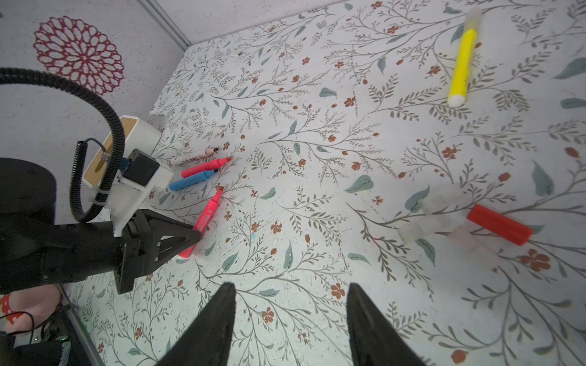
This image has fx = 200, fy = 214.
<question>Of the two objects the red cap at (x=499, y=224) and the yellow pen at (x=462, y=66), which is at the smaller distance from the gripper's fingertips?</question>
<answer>the red cap</answer>
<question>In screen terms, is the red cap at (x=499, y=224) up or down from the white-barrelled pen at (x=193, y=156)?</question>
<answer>down</answer>
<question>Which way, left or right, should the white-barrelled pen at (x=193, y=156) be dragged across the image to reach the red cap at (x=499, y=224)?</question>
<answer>right</answer>
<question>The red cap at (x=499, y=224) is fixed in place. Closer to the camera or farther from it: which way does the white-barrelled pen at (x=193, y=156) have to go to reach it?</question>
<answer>closer</answer>
